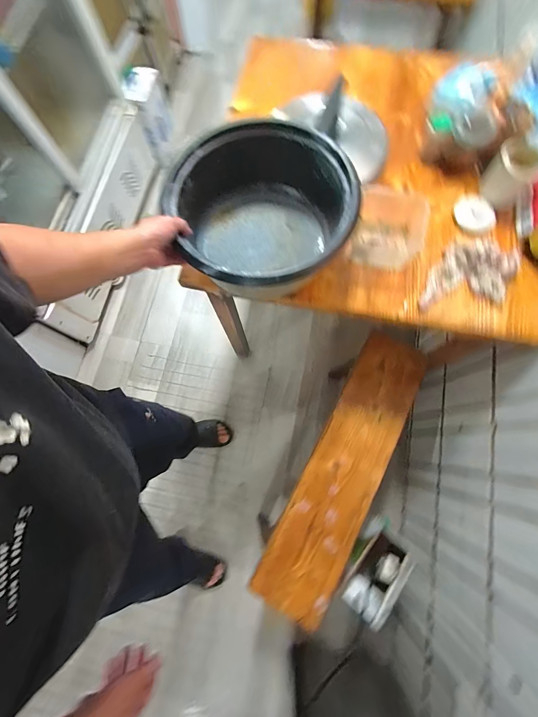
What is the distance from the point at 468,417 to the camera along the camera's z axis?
2.855 feet

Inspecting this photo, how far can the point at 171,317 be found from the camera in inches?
55.43

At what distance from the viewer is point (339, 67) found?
0.773 metres

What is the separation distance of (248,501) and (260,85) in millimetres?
1309

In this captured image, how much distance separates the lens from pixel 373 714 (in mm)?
850

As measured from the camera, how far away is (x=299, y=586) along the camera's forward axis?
77.5 centimetres

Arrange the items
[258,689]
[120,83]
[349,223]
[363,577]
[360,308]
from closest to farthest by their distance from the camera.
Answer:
[349,223] < [360,308] < [363,577] < [258,689] < [120,83]

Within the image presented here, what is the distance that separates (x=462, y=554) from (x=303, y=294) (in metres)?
0.783

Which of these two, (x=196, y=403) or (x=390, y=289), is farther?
(x=196, y=403)

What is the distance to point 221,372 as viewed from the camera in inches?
52.18

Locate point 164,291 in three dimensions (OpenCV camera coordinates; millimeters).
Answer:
(-485, -312, 1431)

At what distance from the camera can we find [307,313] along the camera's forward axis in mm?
1369

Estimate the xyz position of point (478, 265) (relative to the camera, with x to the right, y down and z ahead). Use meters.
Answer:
(0.430, -0.190, 0.636)

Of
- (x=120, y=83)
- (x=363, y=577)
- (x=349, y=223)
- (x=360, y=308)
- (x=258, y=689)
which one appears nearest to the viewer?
(x=349, y=223)

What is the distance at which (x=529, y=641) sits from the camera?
67.6cm

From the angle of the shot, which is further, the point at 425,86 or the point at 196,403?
the point at 196,403

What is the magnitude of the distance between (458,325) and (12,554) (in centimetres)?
73.2

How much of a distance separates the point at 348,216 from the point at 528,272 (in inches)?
17.29

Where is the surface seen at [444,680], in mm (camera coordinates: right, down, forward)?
(453, 831, 798)

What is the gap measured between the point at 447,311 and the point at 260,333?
84.4cm

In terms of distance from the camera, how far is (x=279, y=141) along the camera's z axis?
61.8 cm

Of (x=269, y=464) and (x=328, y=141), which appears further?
(x=269, y=464)

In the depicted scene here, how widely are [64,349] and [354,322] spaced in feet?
3.769
